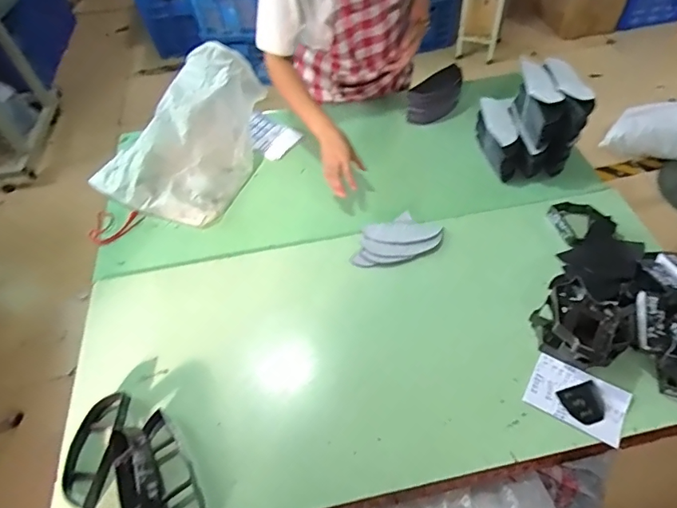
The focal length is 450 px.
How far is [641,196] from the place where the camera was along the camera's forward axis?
1.88 m

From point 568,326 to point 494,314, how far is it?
0.15m

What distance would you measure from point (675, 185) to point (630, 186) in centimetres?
26.2

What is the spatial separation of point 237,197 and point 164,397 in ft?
1.64

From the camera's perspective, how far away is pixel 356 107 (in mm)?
1326

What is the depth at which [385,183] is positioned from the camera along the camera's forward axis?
112.9 centimetres

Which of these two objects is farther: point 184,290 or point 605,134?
point 605,134

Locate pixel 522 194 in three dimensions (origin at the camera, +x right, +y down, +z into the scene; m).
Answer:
(0.444, -0.142, 1.071)

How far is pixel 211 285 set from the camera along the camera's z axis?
3.119 ft

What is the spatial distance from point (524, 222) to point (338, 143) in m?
0.46

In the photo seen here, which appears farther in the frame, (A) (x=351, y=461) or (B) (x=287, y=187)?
(B) (x=287, y=187)

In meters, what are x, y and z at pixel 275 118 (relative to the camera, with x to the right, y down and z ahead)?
(-0.183, -0.399, 1.347)

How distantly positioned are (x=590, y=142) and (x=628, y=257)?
164.0 cm

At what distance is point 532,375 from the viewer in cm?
79.2

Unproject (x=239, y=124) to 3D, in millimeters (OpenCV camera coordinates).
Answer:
(-243, -320, 1132)

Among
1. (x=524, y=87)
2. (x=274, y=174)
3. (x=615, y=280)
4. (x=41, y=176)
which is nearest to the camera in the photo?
(x=615, y=280)

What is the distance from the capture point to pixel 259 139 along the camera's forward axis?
1242 mm

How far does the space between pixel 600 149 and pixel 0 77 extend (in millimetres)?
2762

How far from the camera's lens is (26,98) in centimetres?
230.4

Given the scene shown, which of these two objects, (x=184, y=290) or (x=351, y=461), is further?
(x=184, y=290)

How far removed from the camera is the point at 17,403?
1505 mm

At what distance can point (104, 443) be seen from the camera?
743mm

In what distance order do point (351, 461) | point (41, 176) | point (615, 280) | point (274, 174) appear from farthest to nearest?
point (41, 176), point (274, 174), point (615, 280), point (351, 461)
